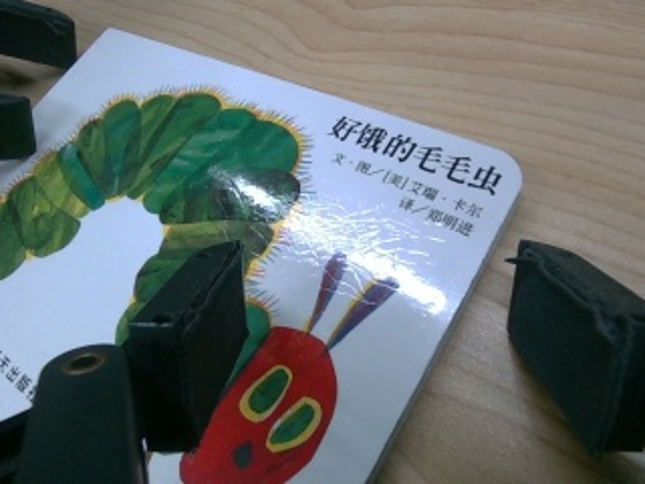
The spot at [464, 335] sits 10.8cm from the camera.
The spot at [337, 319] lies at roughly 10.7cm from the camera.
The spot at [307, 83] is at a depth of 16.1cm.
